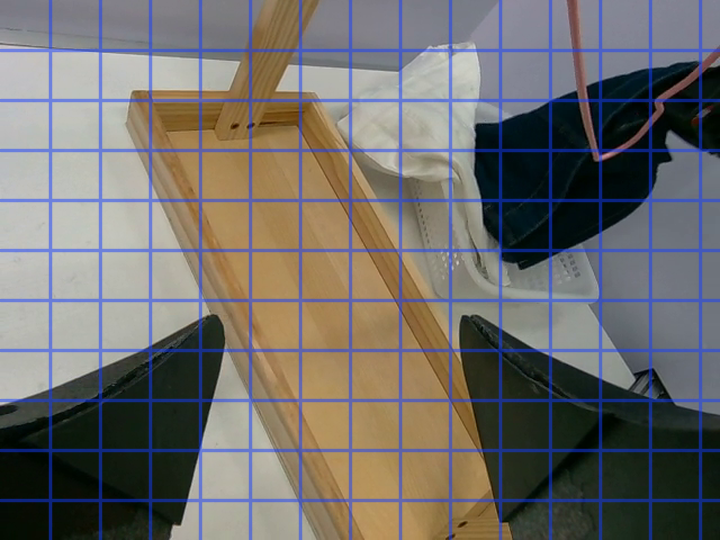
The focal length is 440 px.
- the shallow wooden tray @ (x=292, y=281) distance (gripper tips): 35.7 centimetres
